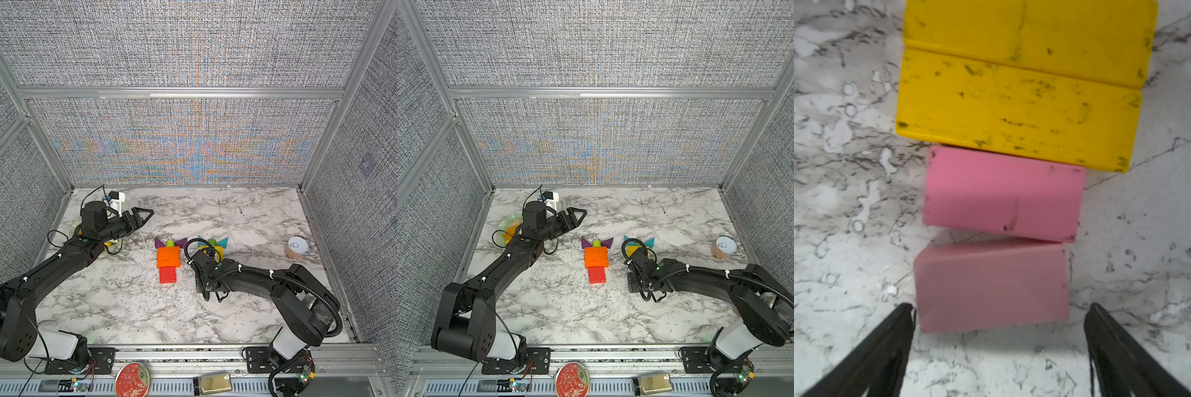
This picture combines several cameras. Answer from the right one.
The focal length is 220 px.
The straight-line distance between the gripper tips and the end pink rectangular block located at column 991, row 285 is 1 inch.
